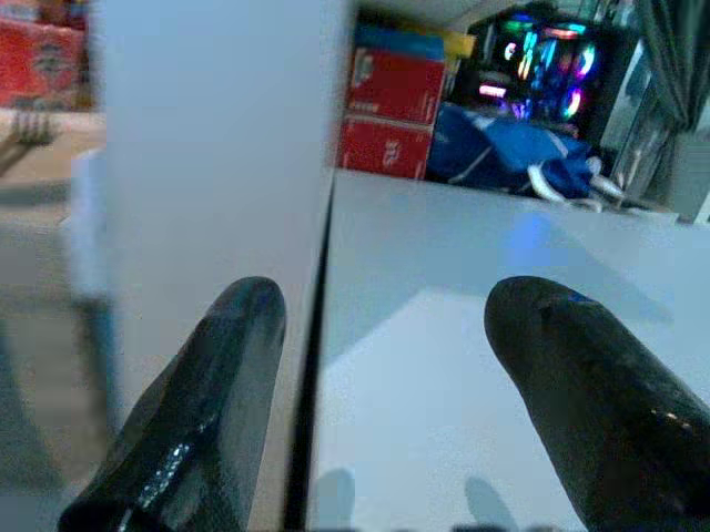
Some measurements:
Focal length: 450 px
Query: Between the surface at (535, 377) and the surface at (184, 243), which is at greater depth?
Result: surface at (184, 243)
Query: From the camera, how far is the surface at (642, 361), in cm?
Result: 6.6
Query: Which is at less depth: the surface at (655, 411) or the surface at (8, 323)?
Result: surface at (655, 411)
Query: I'd like the distance from the camera to the surface at (171, 213). [cm]
Result: 19.6
